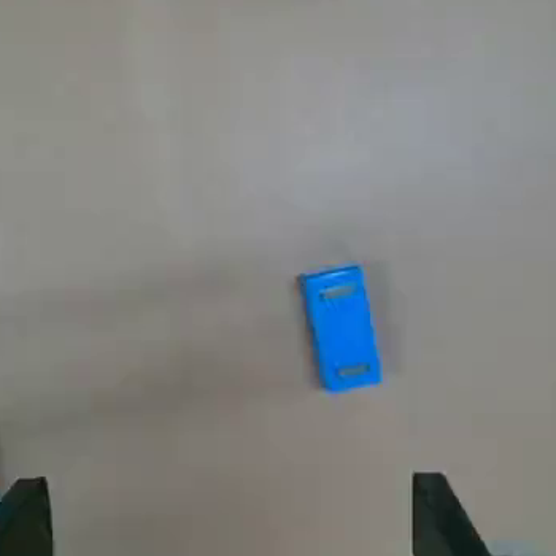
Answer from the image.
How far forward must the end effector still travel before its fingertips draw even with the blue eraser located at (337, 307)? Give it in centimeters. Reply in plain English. Projected onto the approach axis, the distance from the fingertips to the blue eraser located at (337, 307) comes to 39.3 cm.
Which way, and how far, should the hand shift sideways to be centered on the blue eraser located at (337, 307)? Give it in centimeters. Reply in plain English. The lateral offset of the blue eraser located at (337, 307) from the gripper fingertips is 6.7 cm right.
